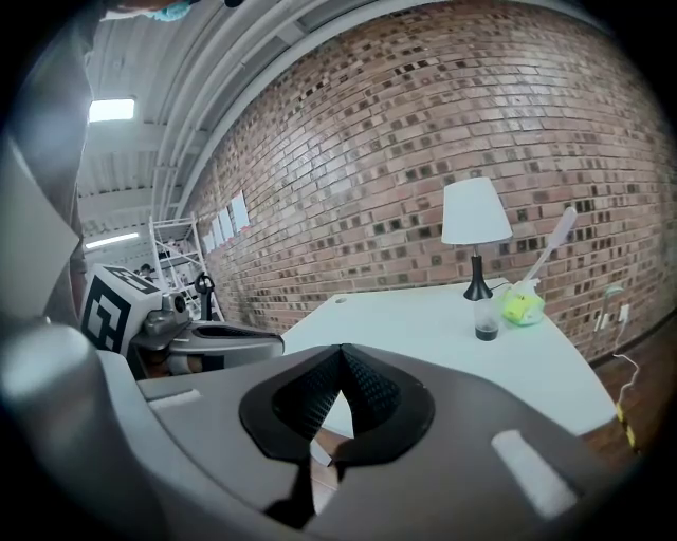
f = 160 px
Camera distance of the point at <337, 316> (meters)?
The point at <337, 316> sits about 0.597 m away.
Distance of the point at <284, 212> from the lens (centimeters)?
I'd say 91.8 cm.
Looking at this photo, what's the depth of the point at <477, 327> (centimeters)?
Somewhere near 27.0 cm.
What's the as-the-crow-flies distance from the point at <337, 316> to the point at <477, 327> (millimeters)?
Around 452 mm.
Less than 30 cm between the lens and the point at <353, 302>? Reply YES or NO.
NO
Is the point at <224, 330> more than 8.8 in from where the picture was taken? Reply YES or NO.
NO
